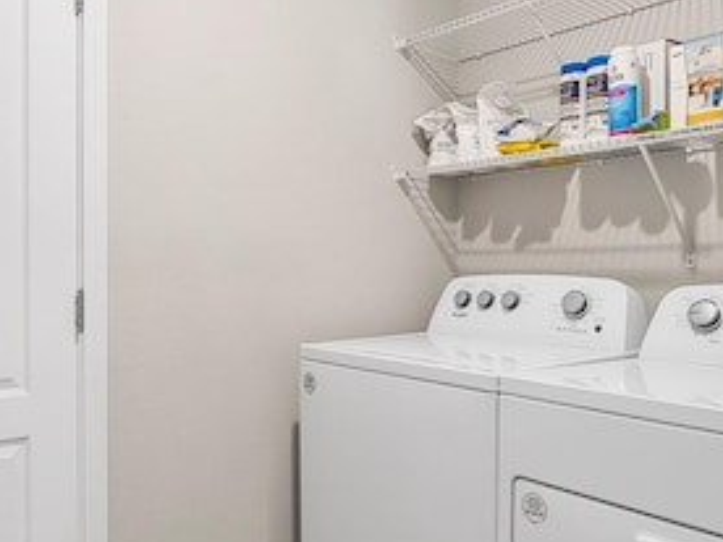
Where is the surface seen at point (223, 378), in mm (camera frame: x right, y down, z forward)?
(-387, 298, 2005)

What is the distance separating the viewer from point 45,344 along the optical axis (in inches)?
65.7

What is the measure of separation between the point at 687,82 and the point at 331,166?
97 centimetres

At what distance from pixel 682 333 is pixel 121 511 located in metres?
1.43

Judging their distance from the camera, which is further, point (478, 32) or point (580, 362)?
point (478, 32)

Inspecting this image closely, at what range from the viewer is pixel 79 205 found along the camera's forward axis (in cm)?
172

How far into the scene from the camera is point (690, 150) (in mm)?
2005

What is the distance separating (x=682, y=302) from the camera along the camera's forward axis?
183 cm

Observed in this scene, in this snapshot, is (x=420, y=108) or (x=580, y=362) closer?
(x=580, y=362)

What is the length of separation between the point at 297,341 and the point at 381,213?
520mm

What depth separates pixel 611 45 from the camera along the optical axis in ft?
7.22

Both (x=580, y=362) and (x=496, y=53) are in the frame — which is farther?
(x=496, y=53)

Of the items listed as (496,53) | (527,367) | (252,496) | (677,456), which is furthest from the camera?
(496,53)

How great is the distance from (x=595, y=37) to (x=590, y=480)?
140 cm

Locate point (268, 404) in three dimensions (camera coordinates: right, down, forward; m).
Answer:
(-0.28, 0.39, 2.10)

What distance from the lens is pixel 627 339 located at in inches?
75.5

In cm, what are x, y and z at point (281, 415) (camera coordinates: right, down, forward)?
(-24, 42, 214)

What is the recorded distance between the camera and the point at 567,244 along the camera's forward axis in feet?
7.48

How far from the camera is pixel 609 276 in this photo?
2178 millimetres

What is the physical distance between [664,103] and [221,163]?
1.11 meters

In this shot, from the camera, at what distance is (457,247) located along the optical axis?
262 centimetres

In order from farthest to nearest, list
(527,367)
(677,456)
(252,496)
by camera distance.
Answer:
(252,496) → (527,367) → (677,456)

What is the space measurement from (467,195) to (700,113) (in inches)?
37.0
